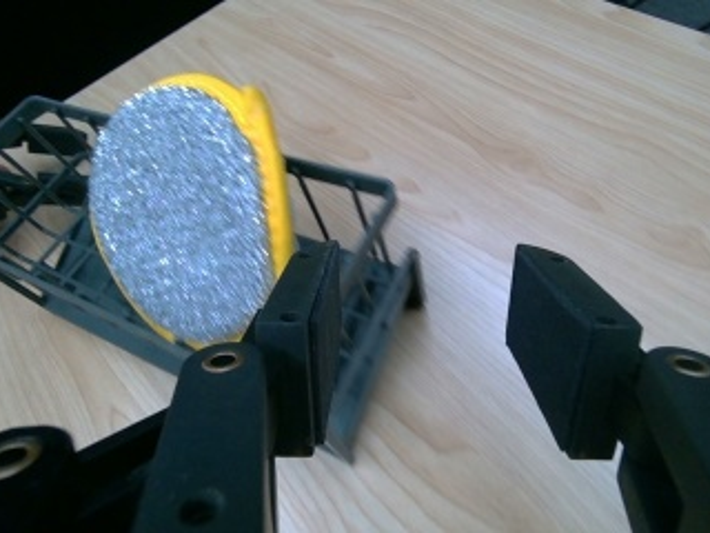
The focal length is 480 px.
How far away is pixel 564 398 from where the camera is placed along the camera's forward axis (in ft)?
0.264

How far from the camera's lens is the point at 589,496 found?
20.1 cm

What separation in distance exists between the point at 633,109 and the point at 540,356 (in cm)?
29.1

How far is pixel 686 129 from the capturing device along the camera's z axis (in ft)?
0.952

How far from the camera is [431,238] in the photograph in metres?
0.291

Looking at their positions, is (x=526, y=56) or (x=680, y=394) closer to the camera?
(x=680, y=394)

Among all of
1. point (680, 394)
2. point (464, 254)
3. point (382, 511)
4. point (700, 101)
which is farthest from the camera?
point (700, 101)

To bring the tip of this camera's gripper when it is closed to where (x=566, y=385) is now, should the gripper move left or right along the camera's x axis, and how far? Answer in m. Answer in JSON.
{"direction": "right", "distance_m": 0.020}

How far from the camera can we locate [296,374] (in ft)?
0.258

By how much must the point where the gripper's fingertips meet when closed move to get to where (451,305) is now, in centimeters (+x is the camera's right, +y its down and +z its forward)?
(3.7, 1.5, 15.3)

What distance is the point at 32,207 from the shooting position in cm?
29.8

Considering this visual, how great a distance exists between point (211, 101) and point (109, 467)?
15.5 cm

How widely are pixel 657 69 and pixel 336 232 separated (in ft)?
0.827

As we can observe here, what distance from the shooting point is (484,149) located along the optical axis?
319mm

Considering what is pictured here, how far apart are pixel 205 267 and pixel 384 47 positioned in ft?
0.941

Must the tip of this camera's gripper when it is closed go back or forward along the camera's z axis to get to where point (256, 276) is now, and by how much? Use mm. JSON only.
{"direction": "forward", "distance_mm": 80}

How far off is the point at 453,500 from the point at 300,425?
16.4 cm

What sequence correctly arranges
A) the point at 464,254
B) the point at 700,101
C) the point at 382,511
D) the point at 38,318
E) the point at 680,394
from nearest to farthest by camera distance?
1. the point at 680,394
2. the point at 382,511
3. the point at 464,254
4. the point at 700,101
5. the point at 38,318

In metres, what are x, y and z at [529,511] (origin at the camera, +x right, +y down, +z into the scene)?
(0.076, 0.107, 0.204)

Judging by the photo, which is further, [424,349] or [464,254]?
[464,254]

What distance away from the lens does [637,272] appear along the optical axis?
24.8cm

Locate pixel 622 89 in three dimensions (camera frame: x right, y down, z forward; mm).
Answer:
(185, -122, 320)

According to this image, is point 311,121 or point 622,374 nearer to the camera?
point 622,374

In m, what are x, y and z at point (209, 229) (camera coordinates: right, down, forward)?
(-0.058, -0.015, 0.199)

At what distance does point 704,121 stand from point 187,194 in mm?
310

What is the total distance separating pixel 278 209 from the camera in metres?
0.187

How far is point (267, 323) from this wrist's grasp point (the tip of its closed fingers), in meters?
0.045
